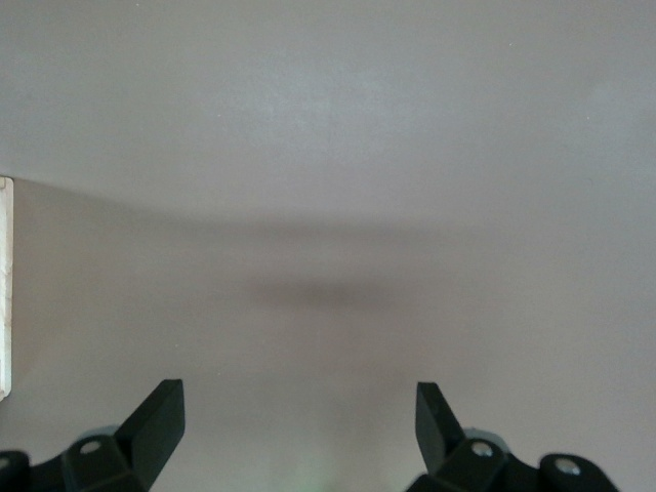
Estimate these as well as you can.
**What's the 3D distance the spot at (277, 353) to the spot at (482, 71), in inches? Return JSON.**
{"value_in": 18.7}

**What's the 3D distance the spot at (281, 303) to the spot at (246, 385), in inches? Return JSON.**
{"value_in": 5.6}

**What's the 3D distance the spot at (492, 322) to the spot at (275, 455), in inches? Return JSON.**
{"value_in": 15.4}

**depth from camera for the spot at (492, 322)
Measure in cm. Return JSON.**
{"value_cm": 59.5}

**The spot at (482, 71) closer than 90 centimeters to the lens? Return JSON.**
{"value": true}

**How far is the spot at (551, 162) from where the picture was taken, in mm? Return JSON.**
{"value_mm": 543}

